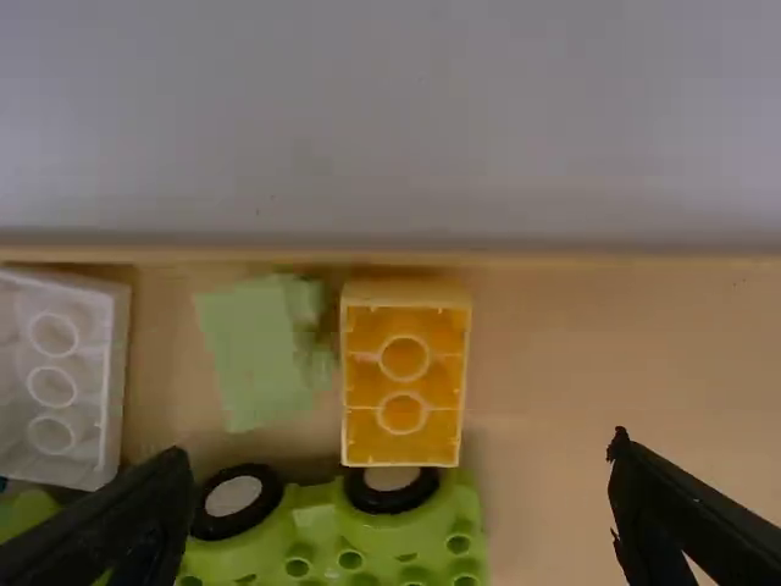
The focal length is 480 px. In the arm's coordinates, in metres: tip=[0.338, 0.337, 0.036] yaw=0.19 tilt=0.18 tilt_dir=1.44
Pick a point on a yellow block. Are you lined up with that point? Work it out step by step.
Yellow block: pixel (403, 372)
Spot straight below the gripper: (396, 393)
Error right in the image: about 0.002 m
Error up in the image: about 0.006 m
Image right, in the arm's axes = (cos(yaw), sin(yaw)) = (cos(0.19), sin(0.19)) = (0.982, 0.189)
Image up, in the arm's axes = (-sin(yaw), cos(yaw)) = (-0.189, 0.982)
Move = error right * image right + error up * image up = 0.002 * (0.982, 0.189) + 0.006 * (-0.189, 0.982) = (0.001, 0.006) m
New position = tip + move = (0.338, 0.337) + (0.001, 0.006) = (0.339, 0.343) m
Length of the move = sqrt(0.001^2 + 0.006^2) = 0.006 m
Lined up (within 0.02 m)? 0.006 < 0.02, so yes
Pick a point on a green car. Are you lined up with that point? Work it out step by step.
Green car: pixel (355, 542)
Spot straight below the gripper: (396, 393)
Error right in the image: about -0.012 m
Error up in the image: about -0.049 m
Image right, in the arm's axes = (cos(yaw), sin(yaw)) = (cos(0.19), sin(0.19)) = (0.982, 0.189)
Image up, in the arm's axes = (-sin(yaw), cos(yaw)) = (-0.189, 0.982)
Move = error right * image right + error up * image up = -0.012 * (0.982, 0.189) + (-0.049) * (-0.189, 0.982) = (-0.003, -0.050) m
New position = tip + move = (0.338, 0.337) + (-0.003, -0.050) = (0.335, 0.287) m
Length of the move = sqrt((-0.003)^2 + (-0.050)^2) = 0.050 m
Lined up (within 0.02 m)? 0.050 >= 0.02, so no
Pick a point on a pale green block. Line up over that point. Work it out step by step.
Pale green block: pixel (258, 348)
Spot straight below the gripper: (396, 393)
Error right in the image: about -0.037 m
Error up in the image: about 0.010 m
Image right, in the arm's axes = (cos(yaw), sin(yaw)) = (cos(0.19), sin(0.19)) = (0.982, 0.189)
Image up, in the arm's axes = (-sin(yaw), cos(yaw)) = (-0.189, 0.982)
Move = error right * image right + error up * image up = -0.037 * (0.982, 0.189) + 0.010 * (-0.189, 0.982) = (-0.038, 0.003) m
New position = tip + move = (0.338, 0.337) + (-0.038, 0.003) = (0.300, 0.340) m
Length of the move = sqrt((-0.038)^2 + 0.003^2) = 0.038 m
Lined up before the move (within 0.02 m)? 0.038 >= 0.02, so no
